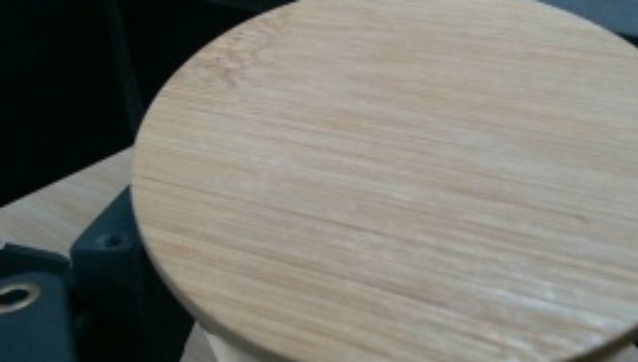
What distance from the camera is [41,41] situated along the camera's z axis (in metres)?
1.165

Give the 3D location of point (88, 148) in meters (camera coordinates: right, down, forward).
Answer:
(-0.555, -0.080, 1.338)

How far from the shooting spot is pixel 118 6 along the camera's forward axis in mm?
306

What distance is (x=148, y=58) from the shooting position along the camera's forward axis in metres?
1.347

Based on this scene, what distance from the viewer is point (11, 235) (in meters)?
0.442

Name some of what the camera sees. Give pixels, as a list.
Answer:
- wooden lid (424, 183)

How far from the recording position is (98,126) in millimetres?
1336

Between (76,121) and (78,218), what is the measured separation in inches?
36.59

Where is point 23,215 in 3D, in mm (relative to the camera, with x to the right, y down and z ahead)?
(-244, 28, 464)

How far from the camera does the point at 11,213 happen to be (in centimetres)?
46.7

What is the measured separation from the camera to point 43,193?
19.22 inches

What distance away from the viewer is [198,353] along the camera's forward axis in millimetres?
335
